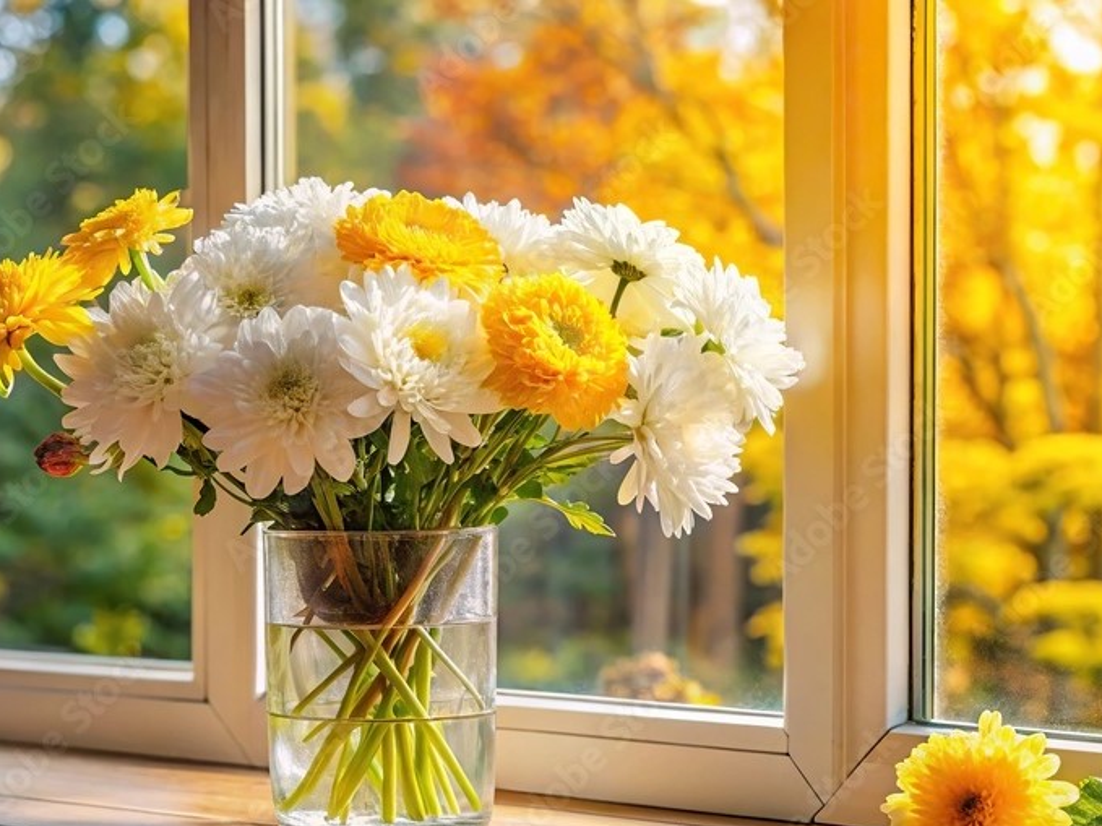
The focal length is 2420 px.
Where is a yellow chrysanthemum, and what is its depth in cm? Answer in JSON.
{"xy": [981, 804], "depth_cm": 114.7}
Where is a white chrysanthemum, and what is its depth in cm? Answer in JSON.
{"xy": [138, 370], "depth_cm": 114.9}
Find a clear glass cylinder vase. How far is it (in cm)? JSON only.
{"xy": [380, 684], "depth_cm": 120.1}
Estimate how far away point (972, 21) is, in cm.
133.5
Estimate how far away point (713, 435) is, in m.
1.186
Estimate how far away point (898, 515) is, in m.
1.299
